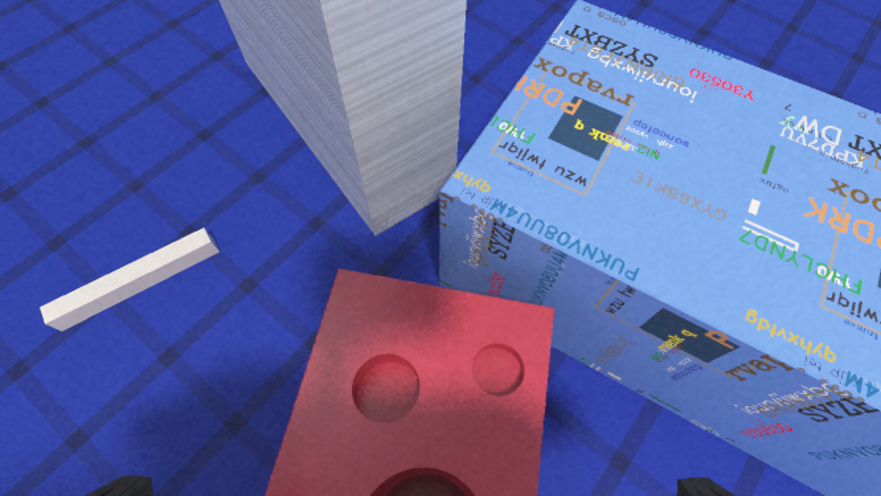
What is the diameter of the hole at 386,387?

About 0.022m

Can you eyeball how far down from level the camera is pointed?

About 62 deg

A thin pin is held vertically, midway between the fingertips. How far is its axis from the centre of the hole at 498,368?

About 0.044m

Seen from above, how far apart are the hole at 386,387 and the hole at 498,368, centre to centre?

About 0.038m

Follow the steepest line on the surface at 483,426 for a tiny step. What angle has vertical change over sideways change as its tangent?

About 0 deg

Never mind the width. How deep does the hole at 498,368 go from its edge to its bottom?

About 0.006m

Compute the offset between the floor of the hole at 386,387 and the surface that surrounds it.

About 0.012m

